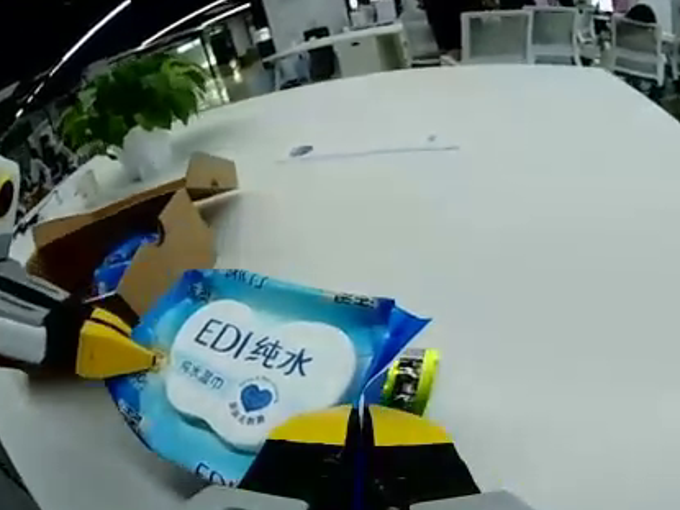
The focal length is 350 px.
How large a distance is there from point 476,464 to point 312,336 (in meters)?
0.111

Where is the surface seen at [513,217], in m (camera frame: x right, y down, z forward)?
(0.161, -0.034, 0.293)

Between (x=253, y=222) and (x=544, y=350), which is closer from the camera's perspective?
(x=544, y=350)

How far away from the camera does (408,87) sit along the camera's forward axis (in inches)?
29.29

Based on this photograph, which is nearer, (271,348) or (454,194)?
(271,348)

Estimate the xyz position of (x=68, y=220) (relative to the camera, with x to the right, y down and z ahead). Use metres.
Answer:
(-0.448, -0.052, 0.440)

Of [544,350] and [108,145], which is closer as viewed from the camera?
[544,350]

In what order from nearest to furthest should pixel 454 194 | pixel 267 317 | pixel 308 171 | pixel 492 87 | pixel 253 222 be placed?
pixel 267 317 < pixel 454 194 < pixel 253 222 < pixel 308 171 < pixel 492 87

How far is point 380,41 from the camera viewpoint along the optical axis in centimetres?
272.2

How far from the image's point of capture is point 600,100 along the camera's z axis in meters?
0.477

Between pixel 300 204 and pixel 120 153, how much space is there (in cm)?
58.8

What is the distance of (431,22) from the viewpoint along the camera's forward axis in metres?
2.190

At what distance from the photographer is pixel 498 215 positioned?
11.86 inches

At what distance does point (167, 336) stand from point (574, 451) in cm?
23.9

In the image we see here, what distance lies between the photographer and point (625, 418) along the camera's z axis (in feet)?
0.430

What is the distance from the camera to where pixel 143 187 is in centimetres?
68.1

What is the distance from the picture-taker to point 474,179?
361 mm

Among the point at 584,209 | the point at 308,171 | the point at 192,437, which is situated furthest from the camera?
the point at 308,171

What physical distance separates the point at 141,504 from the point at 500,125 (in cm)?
60.7

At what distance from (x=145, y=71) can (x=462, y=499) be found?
2.803 ft

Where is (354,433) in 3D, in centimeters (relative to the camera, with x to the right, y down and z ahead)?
(0.4, 5.5, 9.7)

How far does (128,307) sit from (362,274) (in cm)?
18.7

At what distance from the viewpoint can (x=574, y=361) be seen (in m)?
0.173
